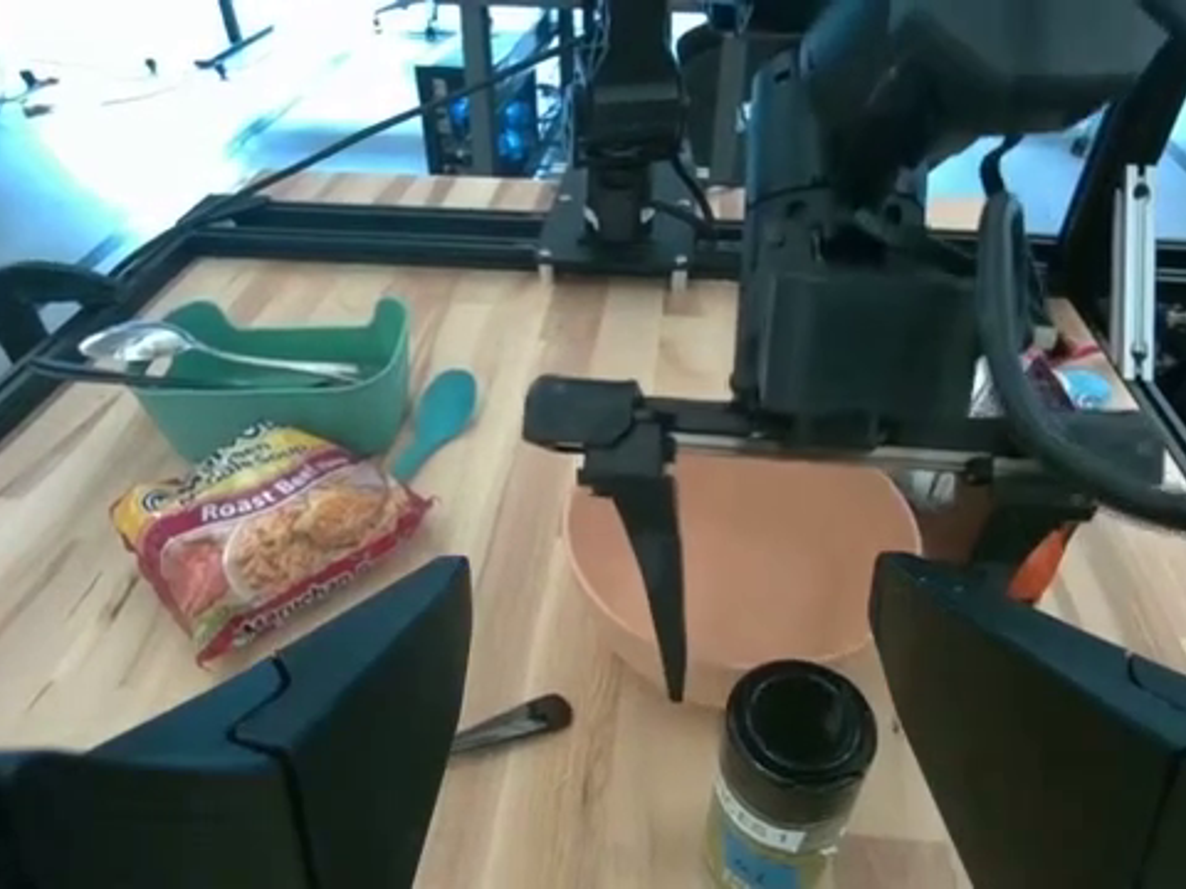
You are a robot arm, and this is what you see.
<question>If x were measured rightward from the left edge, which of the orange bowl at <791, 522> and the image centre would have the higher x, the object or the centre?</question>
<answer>the object</answer>
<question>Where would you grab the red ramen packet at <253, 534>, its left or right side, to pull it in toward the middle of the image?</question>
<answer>right</answer>
